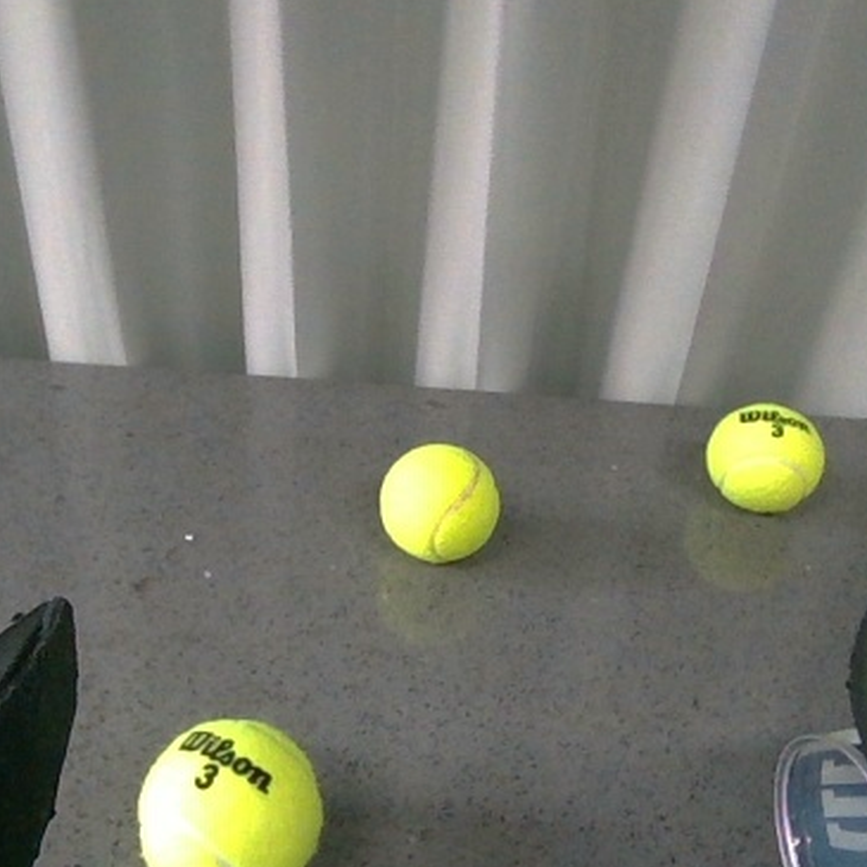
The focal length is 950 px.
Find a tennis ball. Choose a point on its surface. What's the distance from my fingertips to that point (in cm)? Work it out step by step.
Where the fingertips would meet: at (453, 642), depth: about 10.2 cm
Tennis ball: at (231, 806), depth: about 33.0 cm
Forward = object depth - fingertip depth = 33.0 - 10.2 = 22.8 cm
Right of the fingertips: about -5.7 cm
Down from the fingertips: about 10.6 cm
Total distance = sqrt(forward^2 + right^2 + down^2) = sqrt(22.8^2 + (-5.7)^2 + 10.6^2) = 25.8 cm
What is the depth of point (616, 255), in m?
0.67
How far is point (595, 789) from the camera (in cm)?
41.2
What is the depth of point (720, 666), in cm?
48.0
